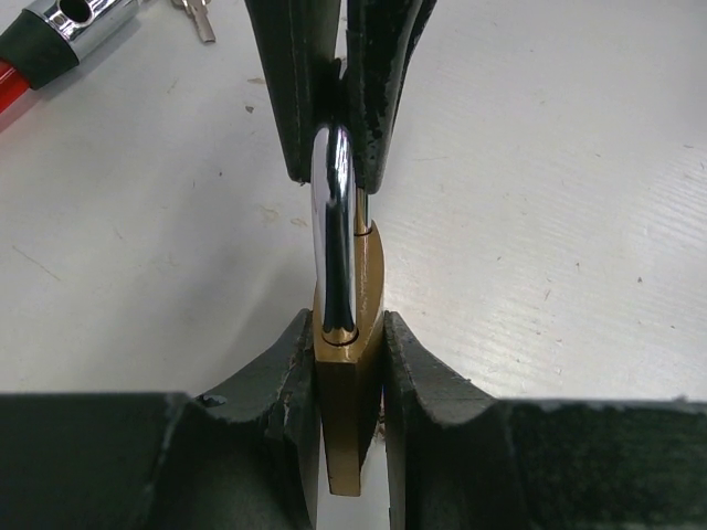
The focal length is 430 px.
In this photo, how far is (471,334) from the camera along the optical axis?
0.175 meters

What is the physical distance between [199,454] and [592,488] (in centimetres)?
3.2

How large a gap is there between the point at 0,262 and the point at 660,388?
266 mm

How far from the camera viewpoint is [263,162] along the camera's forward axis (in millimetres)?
189

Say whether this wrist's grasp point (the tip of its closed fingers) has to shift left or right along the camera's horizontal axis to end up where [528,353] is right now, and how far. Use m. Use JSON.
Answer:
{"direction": "right", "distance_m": 0.071}

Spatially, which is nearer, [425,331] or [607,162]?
[425,331]

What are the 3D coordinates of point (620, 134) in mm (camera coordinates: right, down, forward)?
(134, -68, 215)

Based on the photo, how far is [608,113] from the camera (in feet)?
0.716

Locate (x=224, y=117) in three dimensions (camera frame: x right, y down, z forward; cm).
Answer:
(-5.8, -6.8, 19.4)

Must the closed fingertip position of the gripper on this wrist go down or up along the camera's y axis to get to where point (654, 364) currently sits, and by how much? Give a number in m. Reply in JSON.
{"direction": "down", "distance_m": 0.022}

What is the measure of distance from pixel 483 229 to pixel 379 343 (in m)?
0.096

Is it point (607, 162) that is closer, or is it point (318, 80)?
point (318, 80)

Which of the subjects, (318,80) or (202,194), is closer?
(318,80)

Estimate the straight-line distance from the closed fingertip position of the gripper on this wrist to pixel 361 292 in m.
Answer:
0.041

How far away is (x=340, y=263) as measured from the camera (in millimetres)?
92

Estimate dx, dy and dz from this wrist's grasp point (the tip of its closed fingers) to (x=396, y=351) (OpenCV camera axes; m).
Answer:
(0.010, 0.002, -0.046)

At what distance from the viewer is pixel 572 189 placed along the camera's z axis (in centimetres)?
20.2

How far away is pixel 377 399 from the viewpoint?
0.122 m

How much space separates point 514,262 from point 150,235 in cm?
15.2

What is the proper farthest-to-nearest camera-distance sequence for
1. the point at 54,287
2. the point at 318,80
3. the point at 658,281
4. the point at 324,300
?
the point at 658,281 > the point at 54,287 > the point at 324,300 > the point at 318,80

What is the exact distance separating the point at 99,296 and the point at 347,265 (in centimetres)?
11.9

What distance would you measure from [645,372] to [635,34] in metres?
0.186

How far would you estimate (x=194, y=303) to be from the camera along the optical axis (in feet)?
0.547

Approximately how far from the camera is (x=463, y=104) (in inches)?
8.27

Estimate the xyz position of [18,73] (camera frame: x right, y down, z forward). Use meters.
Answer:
(-0.135, -0.079, 0.173)

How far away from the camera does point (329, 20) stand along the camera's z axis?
71 millimetres

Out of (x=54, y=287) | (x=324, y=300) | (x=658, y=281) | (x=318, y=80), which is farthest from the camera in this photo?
(x=658, y=281)
